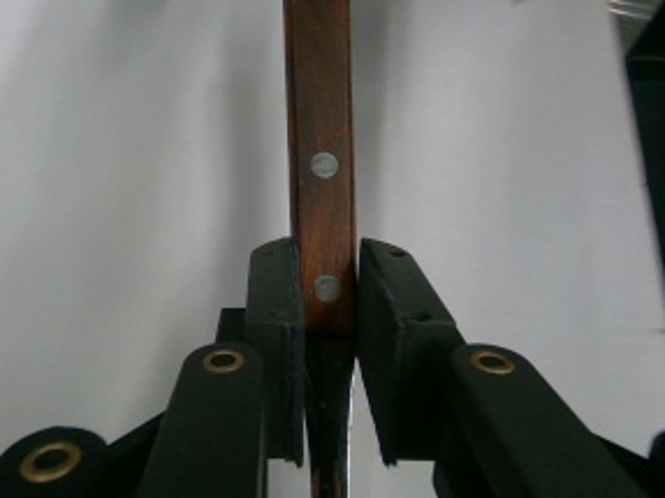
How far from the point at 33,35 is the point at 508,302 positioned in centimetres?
17.9

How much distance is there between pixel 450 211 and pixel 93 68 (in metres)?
0.127

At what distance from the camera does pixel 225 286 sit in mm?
143

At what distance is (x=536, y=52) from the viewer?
0.195 m

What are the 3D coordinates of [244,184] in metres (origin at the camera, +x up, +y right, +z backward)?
(0.020, -0.028, -0.156)

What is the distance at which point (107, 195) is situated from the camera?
0.146 m

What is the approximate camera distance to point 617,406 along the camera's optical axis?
5.92 inches

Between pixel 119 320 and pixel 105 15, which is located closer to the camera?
pixel 119 320

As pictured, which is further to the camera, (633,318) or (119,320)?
(633,318)

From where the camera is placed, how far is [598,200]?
0.573 feet

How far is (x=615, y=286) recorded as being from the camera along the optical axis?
0.538 ft

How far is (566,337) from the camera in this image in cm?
15.5

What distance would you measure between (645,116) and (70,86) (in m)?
0.270

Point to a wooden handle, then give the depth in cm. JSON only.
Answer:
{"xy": [320, 147], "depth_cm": 9.5}

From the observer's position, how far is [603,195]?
175mm

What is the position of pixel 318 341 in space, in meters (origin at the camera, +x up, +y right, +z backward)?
(-0.017, -0.003, -0.094)

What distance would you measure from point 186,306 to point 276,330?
0.238 ft

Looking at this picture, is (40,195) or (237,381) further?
(40,195)
